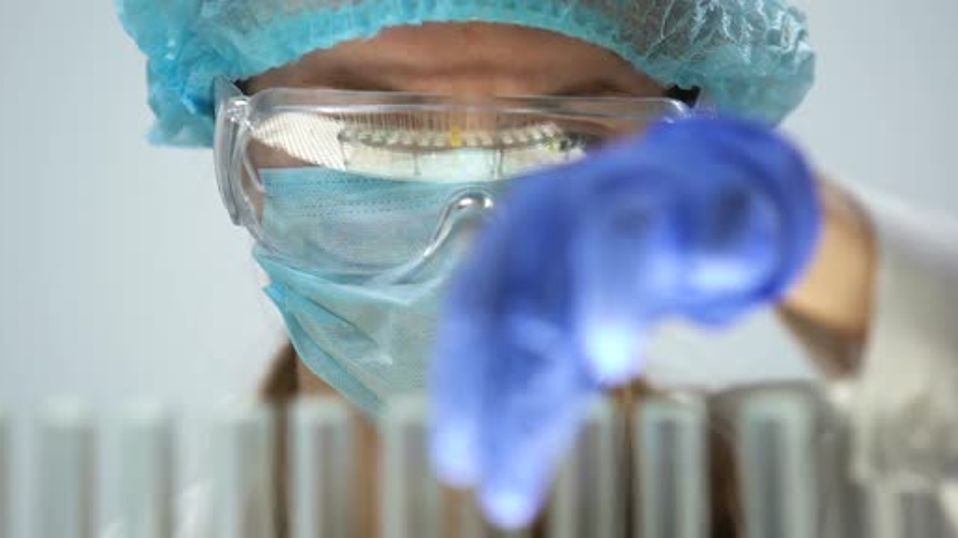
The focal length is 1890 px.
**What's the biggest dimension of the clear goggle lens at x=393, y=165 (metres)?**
0.172m

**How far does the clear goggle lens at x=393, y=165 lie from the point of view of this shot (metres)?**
0.687m

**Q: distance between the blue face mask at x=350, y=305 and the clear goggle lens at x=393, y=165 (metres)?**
0.054m

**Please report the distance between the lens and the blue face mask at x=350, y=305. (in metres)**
0.698m

